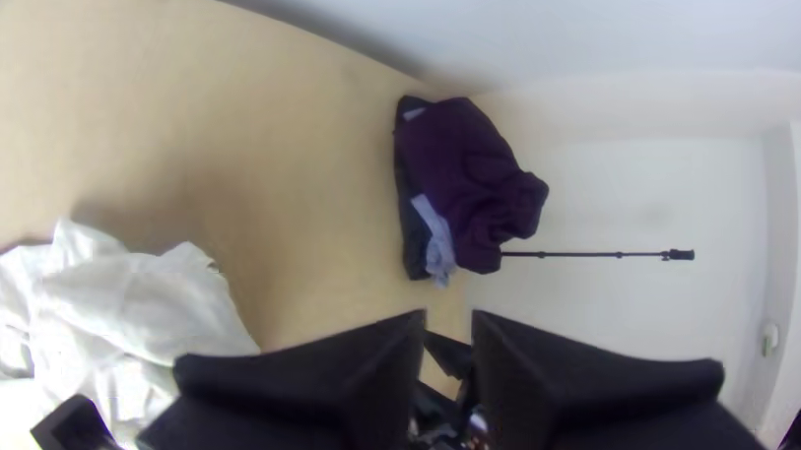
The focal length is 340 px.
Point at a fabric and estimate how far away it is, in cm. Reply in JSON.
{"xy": [486, 194], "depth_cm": 51.6}
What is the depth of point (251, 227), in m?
0.318
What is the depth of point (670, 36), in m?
0.528
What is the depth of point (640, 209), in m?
1.499
